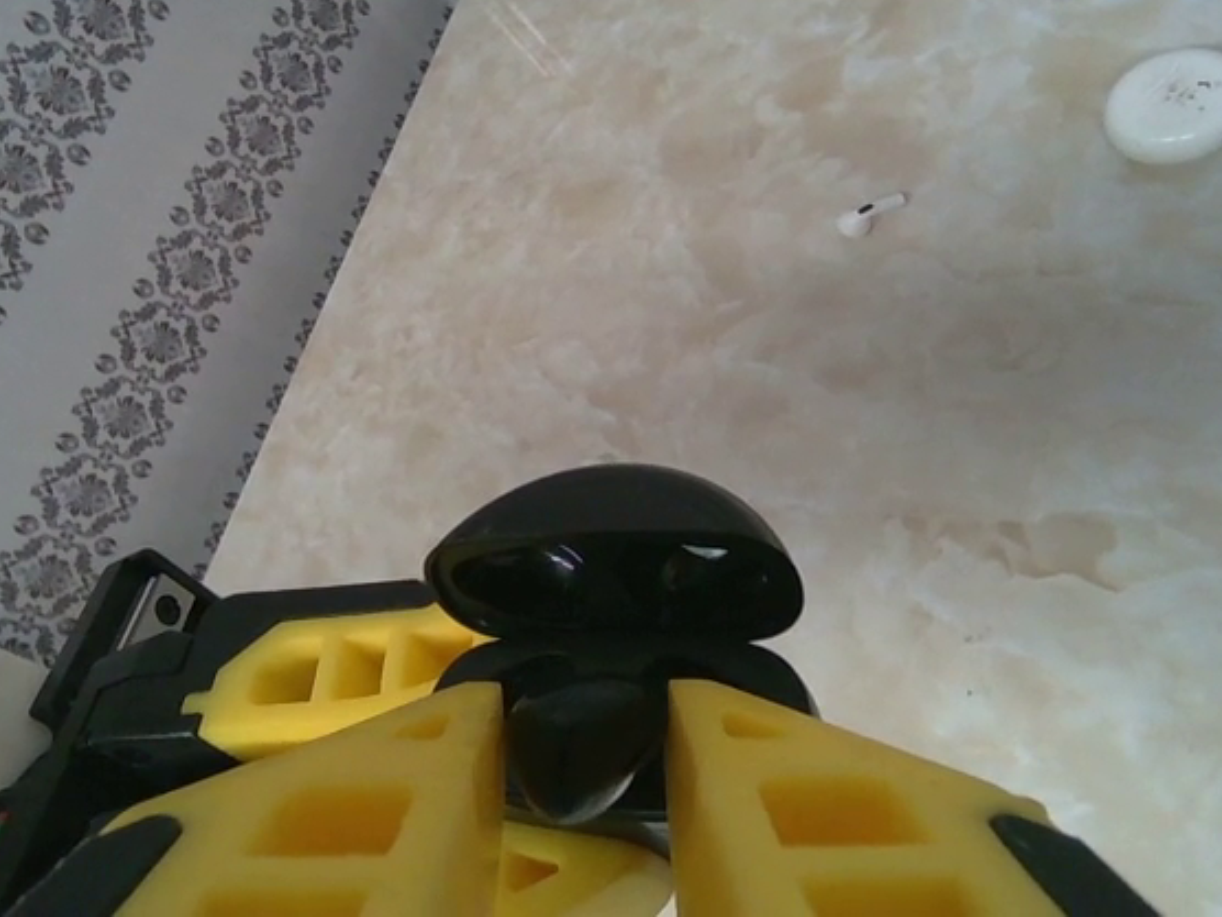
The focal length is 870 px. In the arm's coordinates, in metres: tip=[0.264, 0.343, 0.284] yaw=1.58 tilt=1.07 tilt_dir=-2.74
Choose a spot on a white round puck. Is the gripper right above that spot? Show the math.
White round puck: at (1183, 102)
Going straight down, the gripper lands at: (586, 725)
Offset right in the image ≈ 0.117 m
Offset up in the image ≈ 0.249 m
Image right, in the arm's axes = (cos(yaw), sin(yaw)) = (cos(1.58), sin(1.58)) = (-0.009, 1.000)
Image up, in the arm's axes = (-sin(yaw), cos(yaw)) = (-1.000, -0.009)
Move = offset right * image right + offset up * image up = 0.117 * (-0.009, 1.000) + 0.249 * (-1.000, -0.009) = (-0.250, 0.115) m
Goal = tip + move = (0.264, 0.343) + (-0.250, 0.115) = (0.014, 0.458) m
Length of the move = sqrt((-0.250)^2 + 0.115^2) = 0.275 m
Lined up (within 0.02 m)? 0.275 >= 0.02, so no
